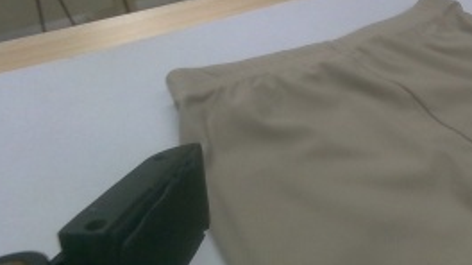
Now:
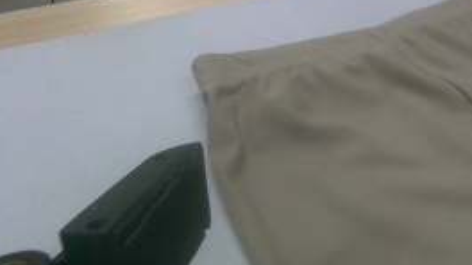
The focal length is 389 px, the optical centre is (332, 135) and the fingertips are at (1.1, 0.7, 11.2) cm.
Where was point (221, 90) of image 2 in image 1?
[191, 98]
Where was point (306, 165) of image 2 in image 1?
[268, 160]
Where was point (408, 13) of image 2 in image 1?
[367, 25]
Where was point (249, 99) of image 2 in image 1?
[217, 106]
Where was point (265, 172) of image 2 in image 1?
[233, 171]
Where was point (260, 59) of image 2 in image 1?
[227, 71]
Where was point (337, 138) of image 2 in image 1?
[295, 137]
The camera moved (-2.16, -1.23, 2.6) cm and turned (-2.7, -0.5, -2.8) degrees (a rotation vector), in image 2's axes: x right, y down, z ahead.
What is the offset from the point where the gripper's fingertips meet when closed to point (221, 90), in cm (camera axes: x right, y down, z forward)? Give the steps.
Match in image 1: (191, 98)
Lens distortion: small
Without the rotation = (191, 98) rotated by (2.7, 0.5, 2.8) degrees = (196, 73)
Parallax in x = 196 - 221 = -25 px
Pixels from centre = 196 - 332 = -136 px
Depth = (focal length * move right - pixels from centre * move ahead) / parallax = (389 * (-2.16) - (-136) * 2.6) / (-25) = (-840.24 - (-353.6)) / (-25) = -486.64 / (-25) = 19.5 cm
Right of the camera = (x - centre x) * depth / focal length = (221 - 332) * 19.5 / 389 = -5.6 cm
Down from the camera = (y - centre y) * depth / focal length = (90 - 135) * 19.5 / 389 = -2.3 cm
Offset = (right, down, depth) - fingertips = (-5.6, -2.3, 19.5) - (1.1, 0.7, 11.2) = (-6.7, -3.0, 8.3) cm
Between the fingers? no
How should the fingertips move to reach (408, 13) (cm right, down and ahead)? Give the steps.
Match in image 1: (367, 25)
Lens distortion: small
Without the rotation = (367, 25) rotated by (2.7, 0.5, 2.8) degrees = (377, 7)
Parallax in x = 377 - 408 = -31 px
Pixels from centre = 377 - 332 = 45 px
Depth = (focal length * move right - pixels from centre * move ahead) / parallax = (389 * (-2.16) - 45 * 2.6) / (-31) = (-840.24 - 117) / (-31) = -957.24 / (-31) = 30.9 cm
Right of the camera = (x - centre x) * depth / focal length = (408 - 332) * 30.9 / 389 = 6.0 cm
Down from the camera = (y - centre y) * depth / focal length = (13 - 135) * 30.9 / 389 = -9.7 cm
Offset = (right, down, depth) - fingertips = (6.0, -9.7, 30.9) - (1.1, 0.7, 11.2) = (4.9, -10.4, 19.7) cm
Between the fingers? no
